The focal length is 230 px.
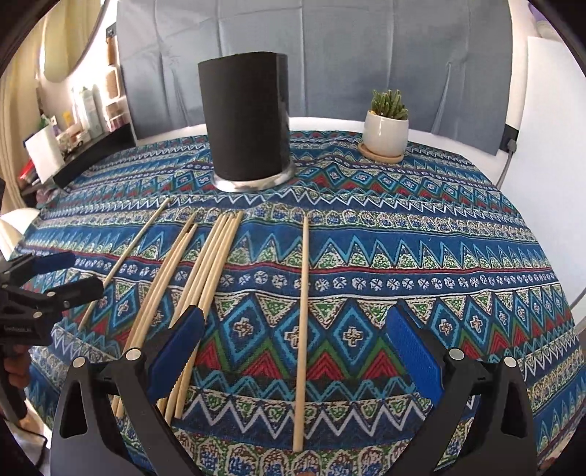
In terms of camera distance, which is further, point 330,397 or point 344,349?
point 344,349

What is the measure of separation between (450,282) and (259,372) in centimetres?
16.9

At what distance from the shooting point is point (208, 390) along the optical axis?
10.9cm

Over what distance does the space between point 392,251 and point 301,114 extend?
0.46 metres

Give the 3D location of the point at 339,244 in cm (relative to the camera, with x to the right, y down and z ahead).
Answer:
(4.1, 0.0, 19.7)

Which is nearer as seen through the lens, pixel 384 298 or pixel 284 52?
pixel 384 298

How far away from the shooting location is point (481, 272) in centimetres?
16.2

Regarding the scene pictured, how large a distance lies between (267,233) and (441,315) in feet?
0.55

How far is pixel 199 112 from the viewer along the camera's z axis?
0.52m

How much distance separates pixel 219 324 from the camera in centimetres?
14.3

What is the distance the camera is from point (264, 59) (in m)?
0.17

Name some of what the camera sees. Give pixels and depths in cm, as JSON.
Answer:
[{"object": "white pot", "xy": [386, 128], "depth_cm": 29.2}, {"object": "black cylindrical holder", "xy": [247, 117], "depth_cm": 21.0}, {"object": "lone chopstick", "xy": [303, 322], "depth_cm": 14.2}]

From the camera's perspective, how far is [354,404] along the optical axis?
4.07 inches

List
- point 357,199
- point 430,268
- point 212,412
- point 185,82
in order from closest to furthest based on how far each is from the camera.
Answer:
point 212,412
point 430,268
point 357,199
point 185,82

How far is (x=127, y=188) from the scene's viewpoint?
306 millimetres

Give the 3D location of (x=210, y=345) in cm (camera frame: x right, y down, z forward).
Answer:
(-5.4, 6.7, 13.2)

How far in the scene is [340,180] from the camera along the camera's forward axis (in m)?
0.28

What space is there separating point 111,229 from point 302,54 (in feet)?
1.71
